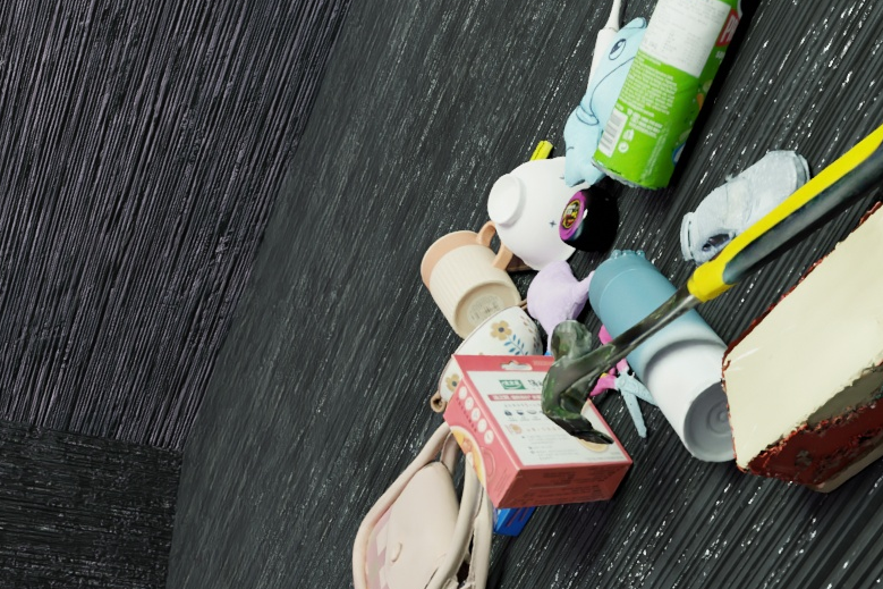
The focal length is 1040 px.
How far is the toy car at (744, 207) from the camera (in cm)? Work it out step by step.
Endpoints: (681, 251), (801, 155)
True size ≈ 10.9 cm
Apparent size = sqrt((801 - 681)^2 + (251 - 155)^2) = 154 px
Depth = focal length * true size / apparent size = 1040 * 10.9 / 154 = 73.6 cm
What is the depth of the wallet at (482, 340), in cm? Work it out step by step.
Endpoints: (430, 402), (540, 337)
True size ≈ 12.9 cm
Apparent size = sqrt((540 - 430)^2 + (402 - 337)^2) = 128 px
Depth = focal length * true size / apparent size = 1040 * 12.9 / 128 = 104.8 cm
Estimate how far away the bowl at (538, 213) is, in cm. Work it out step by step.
Endpoints: (535, 160), (535, 270)
True size ≈ 11.0 cm
Apparent size = 270 - 160 = 110 px
Depth = focal length * true size / apparent size = 1040 * 11.0 / 110 = 104.0 cm
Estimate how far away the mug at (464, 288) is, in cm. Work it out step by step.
Endpoints: (446, 234), (496, 314)
True size ≈ 10.1 cm
Apparent size = sqrt((496 - 446)^2 + (314 - 234)^2) = 94 px
Depth = focal length * true size / apparent size = 1040 * 10.1 / 94 = 111.7 cm
